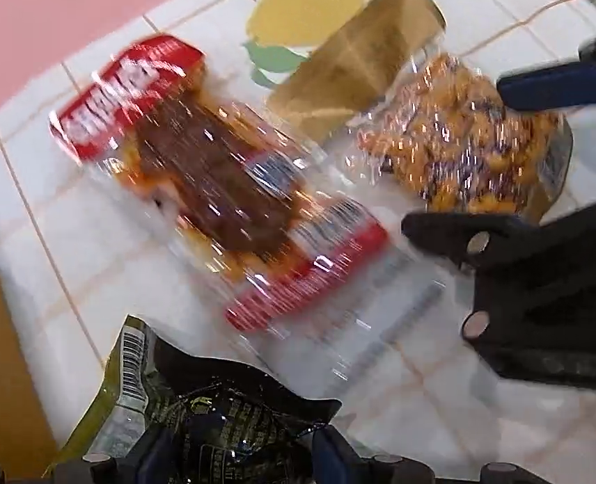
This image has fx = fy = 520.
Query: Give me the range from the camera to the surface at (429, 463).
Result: 6.2 inches.
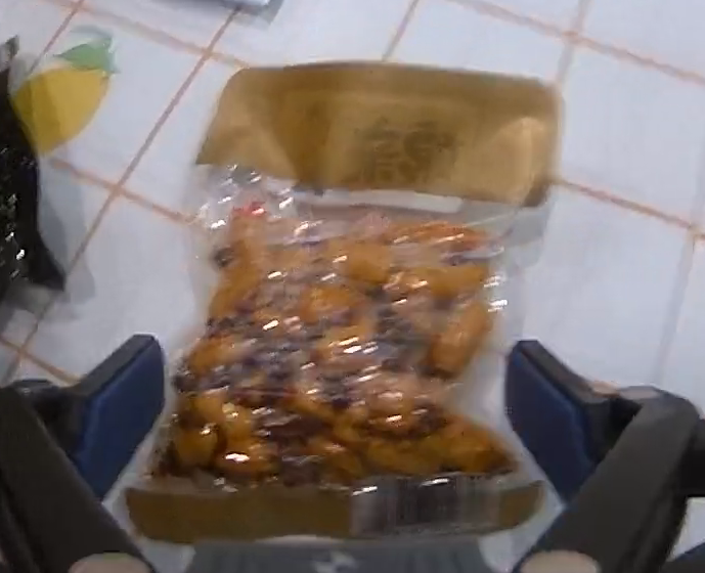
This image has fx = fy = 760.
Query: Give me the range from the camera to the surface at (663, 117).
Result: 7.5 inches.
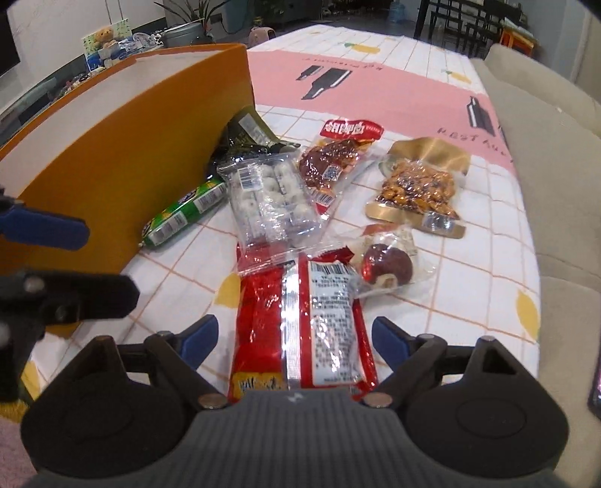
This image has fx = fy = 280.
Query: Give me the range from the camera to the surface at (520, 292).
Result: 6.8 inches.
